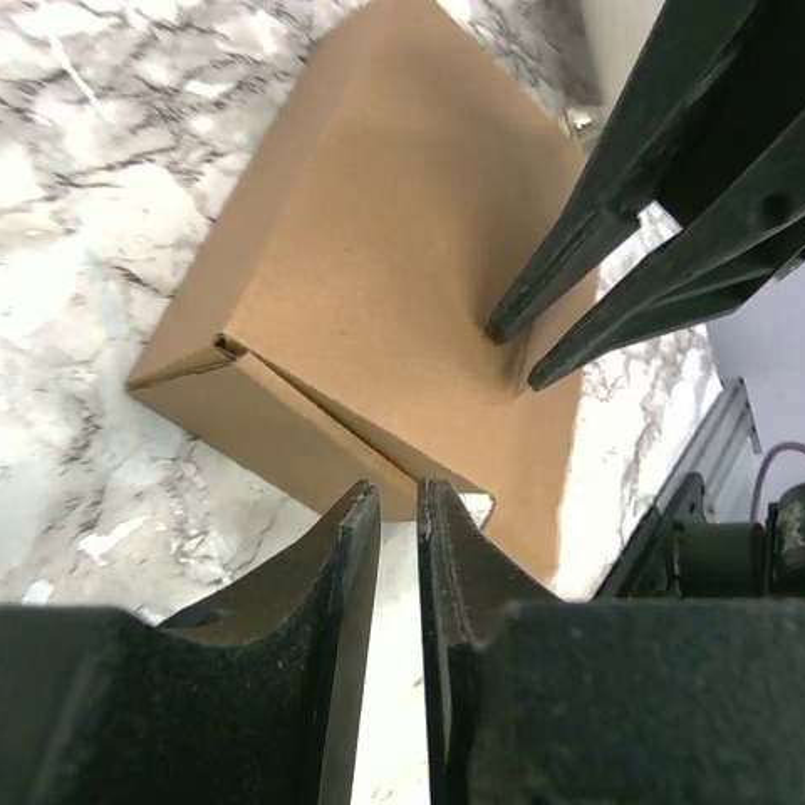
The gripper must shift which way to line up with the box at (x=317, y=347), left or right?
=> left
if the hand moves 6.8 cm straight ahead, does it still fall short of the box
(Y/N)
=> N
